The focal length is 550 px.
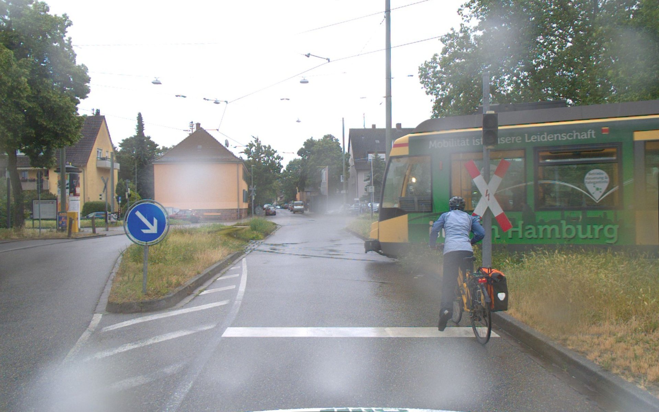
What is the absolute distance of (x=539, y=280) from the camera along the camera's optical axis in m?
7.75

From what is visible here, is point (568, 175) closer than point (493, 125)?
Yes

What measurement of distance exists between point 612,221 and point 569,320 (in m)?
5.27

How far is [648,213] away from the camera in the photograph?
10.7 metres

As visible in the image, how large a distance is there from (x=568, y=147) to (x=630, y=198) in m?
1.50

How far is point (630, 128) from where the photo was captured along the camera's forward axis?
35.5 ft

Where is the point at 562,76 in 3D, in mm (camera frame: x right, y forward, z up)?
(12416, 30280, 6559)

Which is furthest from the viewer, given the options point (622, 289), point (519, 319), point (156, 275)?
point (156, 275)

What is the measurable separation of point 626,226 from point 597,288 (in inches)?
177

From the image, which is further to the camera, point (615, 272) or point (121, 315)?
point (121, 315)

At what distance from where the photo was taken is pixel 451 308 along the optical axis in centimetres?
633

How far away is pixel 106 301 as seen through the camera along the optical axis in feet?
27.6

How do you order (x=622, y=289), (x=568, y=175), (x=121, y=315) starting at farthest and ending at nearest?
(x=568, y=175)
(x=121, y=315)
(x=622, y=289)

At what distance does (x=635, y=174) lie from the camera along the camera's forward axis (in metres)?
10.8

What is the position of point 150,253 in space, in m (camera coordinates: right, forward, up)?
(-4.23, 12.69, -1.12)

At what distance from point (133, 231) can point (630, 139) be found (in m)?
9.35

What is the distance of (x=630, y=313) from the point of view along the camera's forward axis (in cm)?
650

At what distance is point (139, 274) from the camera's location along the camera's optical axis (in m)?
10.8

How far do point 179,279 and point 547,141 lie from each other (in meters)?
7.72

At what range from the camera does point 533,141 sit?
11.6 m

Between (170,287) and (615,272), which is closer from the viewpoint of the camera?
(615,272)

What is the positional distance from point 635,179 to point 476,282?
6263 millimetres

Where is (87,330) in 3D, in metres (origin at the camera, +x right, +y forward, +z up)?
(-3.63, 8.13, -1.78)
